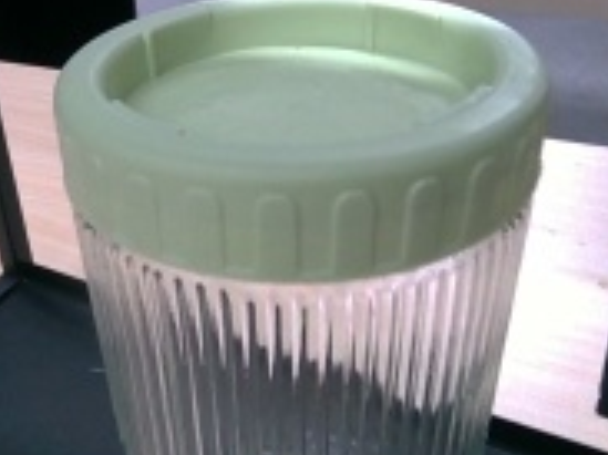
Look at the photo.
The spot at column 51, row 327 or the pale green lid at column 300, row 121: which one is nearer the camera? I'd say the pale green lid at column 300, row 121.
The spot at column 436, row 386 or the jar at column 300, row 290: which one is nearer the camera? I'd say the jar at column 300, row 290.
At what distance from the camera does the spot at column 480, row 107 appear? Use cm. I'd say 10.3 centimetres.
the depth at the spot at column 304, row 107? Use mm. The camera is 125 millimetres from the spot at column 304, row 107.
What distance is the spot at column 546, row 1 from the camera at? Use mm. It's 1434 millimetres away.
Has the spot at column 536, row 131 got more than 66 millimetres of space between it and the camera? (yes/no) yes
